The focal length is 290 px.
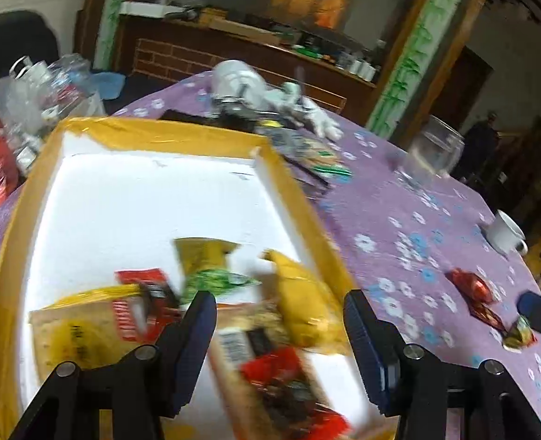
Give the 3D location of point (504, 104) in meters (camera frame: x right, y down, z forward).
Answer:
(4.152, -2.079, 3.541)

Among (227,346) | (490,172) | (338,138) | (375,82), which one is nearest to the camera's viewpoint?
(227,346)

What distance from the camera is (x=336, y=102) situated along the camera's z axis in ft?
3.840

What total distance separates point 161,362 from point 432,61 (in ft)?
5.146

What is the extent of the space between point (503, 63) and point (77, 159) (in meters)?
5.793

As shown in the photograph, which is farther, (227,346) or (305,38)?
(305,38)

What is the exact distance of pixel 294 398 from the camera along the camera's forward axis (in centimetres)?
13.2

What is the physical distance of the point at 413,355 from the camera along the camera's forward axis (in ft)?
0.232

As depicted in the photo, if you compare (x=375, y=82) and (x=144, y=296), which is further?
(x=375, y=82)

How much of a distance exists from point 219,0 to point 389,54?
838mm

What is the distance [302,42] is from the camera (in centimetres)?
117.4

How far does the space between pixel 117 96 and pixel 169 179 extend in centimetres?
91.4

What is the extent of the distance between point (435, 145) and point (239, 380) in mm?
512

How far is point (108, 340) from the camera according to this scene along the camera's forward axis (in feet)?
0.423

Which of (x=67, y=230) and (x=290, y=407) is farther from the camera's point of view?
(x=67, y=230)

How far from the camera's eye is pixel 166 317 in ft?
0.506

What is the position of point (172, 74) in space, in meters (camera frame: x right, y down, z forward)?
(-0.441, -0.646, 1.109)

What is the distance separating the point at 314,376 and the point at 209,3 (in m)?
1.505

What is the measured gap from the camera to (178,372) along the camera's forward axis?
0.233 feet

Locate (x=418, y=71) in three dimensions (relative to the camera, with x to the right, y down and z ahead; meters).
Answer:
(0.739, -0.748, 1.168)

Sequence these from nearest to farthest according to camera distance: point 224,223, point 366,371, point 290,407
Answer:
point 366,371 → point 290,407 → point 224,223

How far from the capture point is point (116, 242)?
198 mm

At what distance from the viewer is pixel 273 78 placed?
1102 millimetres
